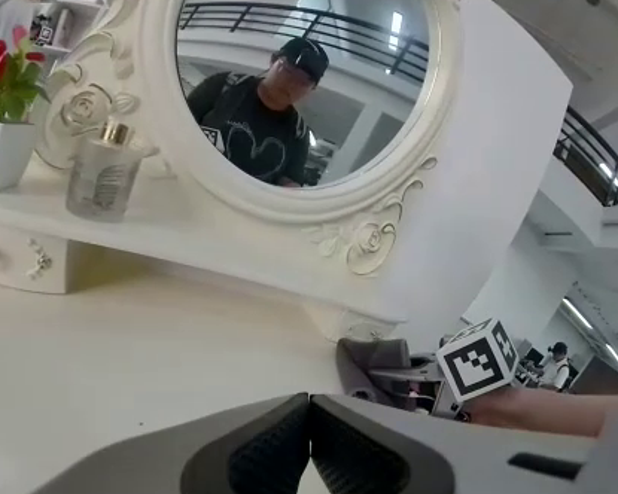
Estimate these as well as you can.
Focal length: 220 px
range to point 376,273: 51.3 cm.
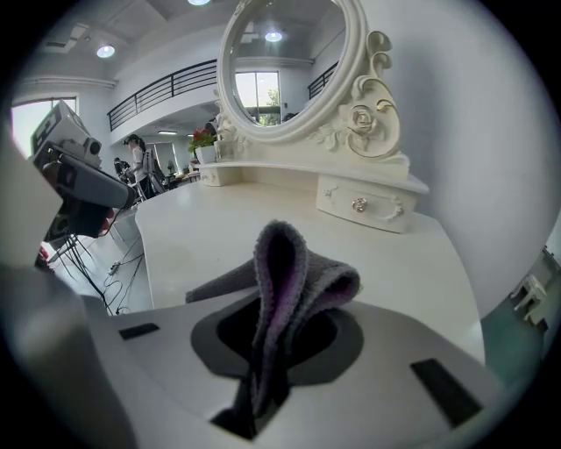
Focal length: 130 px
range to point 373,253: 16.0 cm.
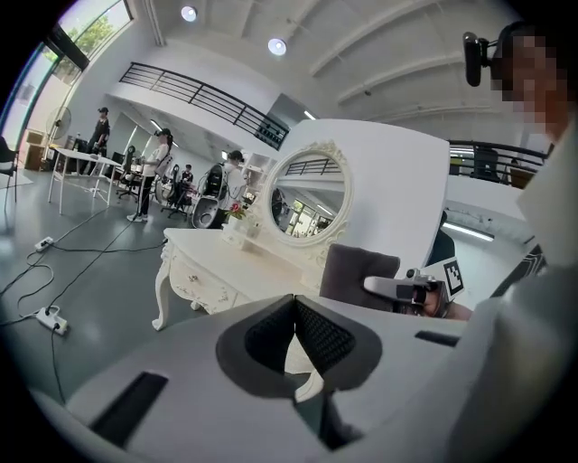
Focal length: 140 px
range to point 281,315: 8.4 cm.
